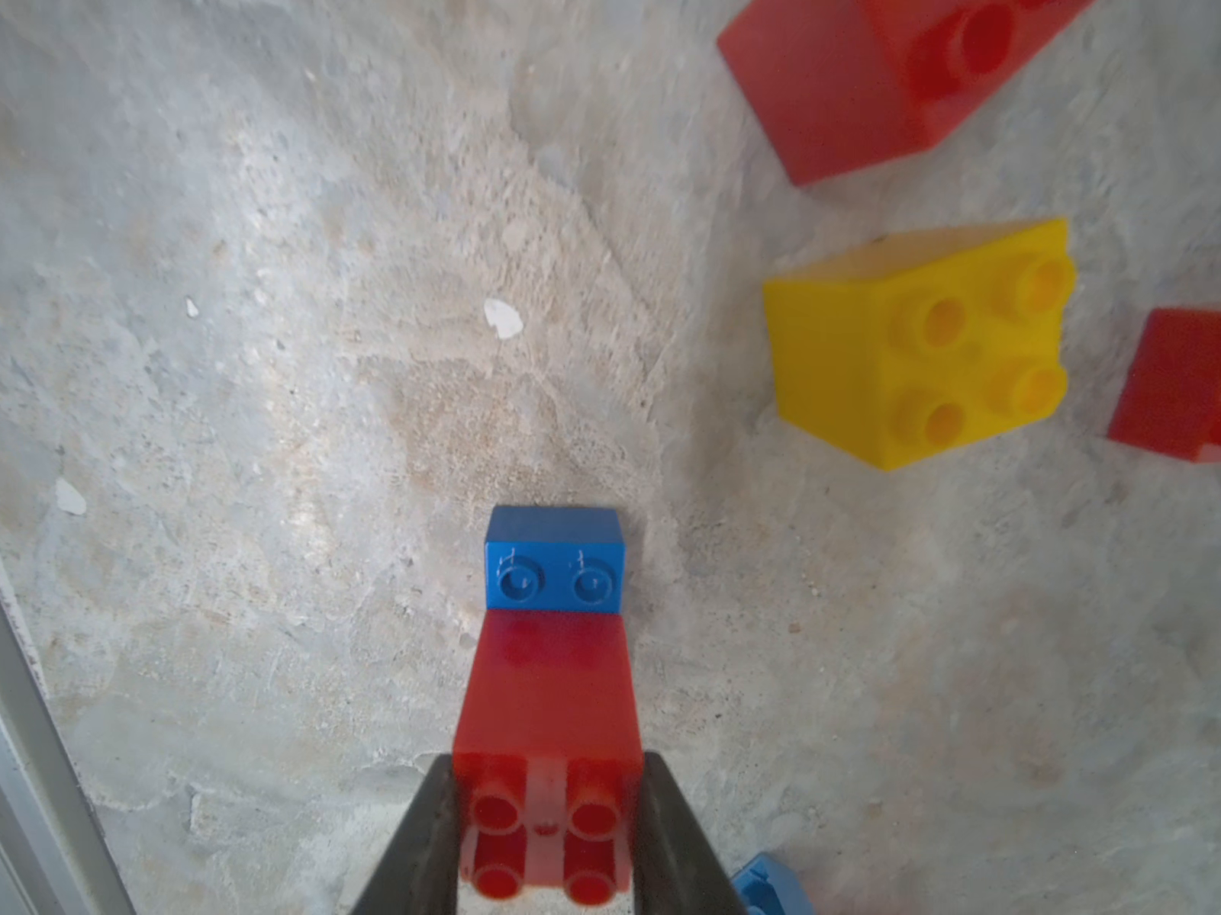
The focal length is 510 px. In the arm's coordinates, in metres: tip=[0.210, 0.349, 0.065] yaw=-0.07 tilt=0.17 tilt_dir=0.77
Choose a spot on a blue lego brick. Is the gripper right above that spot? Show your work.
Blue lego brick: at (554, 550)
Where the gripper would land: (549, 774)
Error right in the picture ≈ 0.005 m
Error up in the picture ≈ 0.027 m
Picture right, in the arm's axes = (cos(yaw), sin(yaw)) = (cos(-0.07), sin(-0.07)) = (0.998, -0.070)
Picture up, in the arm's axes = (-sin(yaw), cos(yaw)) = (0.070, 0.998)
Move = error right * picture right + error up * picture up = 0.005 * (0.998, -0.070) + 0.027 * (0.070, 0.998) = (0.007, 0.027) m
Goal = tip + move = (0.210, 0.349) + (0.007, 0.027) = (0.217, 0.376) m
Length of the move = sqrt(0.007^2 + 0.027^2) = 0.028 m
Lined up (within 0.02 m)? 0.028 >= 0.02, so no
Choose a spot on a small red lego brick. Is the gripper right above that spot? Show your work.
Small red lego brick: at (865, 78)
Where the gripper would land: (549, 774)
Error right in the picture ≈ 0.050 m
Error up in the picture ≈ 0.108 m
Picture right, in the arm's axes = (cos(yaw), sin(yaw)) = (cos(-0.07), sin(-0.07)) = (0.998, -0.070)
Picture up, in the arm's axes = (-sin(yaw), cos(yaw)) = (0.070, 0.998)
Move = error right * picture right + error up * picture up = 0.050 * (0.998, -0.070) + 0.108 * (0.070, 0.998) = (0.057, 0.104) m
Goal = tip + move = (0.210, 0.349) + (0.057, 0.104) = (0.267, 0.453) m
Length of the move = sqrt(0.057^2 + 0.104^2) = 0.119 m
Lined up (within 0.02 m)? 0.119 >= 0.02, so no
